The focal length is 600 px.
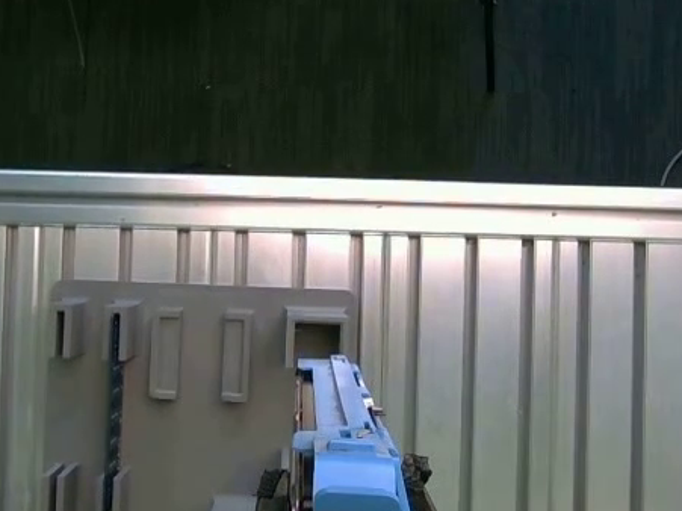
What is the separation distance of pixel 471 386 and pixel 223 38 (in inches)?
39.05

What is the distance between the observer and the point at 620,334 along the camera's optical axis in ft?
1.392

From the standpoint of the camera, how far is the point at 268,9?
1.196 m

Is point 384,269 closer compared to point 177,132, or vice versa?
point 384,269

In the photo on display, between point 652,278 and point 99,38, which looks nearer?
point 652,278

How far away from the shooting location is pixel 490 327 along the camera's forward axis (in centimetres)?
41.8

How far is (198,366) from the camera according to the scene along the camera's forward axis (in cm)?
39.3

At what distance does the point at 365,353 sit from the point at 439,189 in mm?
123

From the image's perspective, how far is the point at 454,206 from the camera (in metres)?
0.418

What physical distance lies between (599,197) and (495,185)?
0.242 ft

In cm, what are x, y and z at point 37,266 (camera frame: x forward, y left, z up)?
(39.6, 20.8, -0.8)

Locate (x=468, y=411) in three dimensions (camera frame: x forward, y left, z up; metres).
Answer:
(0.417, -0.086, -0.107)

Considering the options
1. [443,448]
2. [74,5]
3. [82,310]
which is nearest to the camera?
[82,310]

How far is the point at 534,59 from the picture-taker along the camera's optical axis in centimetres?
122.6

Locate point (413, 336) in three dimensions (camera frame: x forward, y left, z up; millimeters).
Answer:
(416, -49, -55)

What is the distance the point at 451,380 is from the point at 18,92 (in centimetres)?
113.2

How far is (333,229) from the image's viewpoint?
0.412 meters

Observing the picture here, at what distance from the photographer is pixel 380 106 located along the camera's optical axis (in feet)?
3.948

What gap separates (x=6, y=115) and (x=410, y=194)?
1.079 meters

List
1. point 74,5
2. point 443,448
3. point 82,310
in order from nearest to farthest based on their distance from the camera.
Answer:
point 82,310, point 443,448, point 74,5

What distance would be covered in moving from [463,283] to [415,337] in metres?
0.050

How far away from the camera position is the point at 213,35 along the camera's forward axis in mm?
1188

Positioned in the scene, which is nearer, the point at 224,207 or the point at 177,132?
the point at 224,207
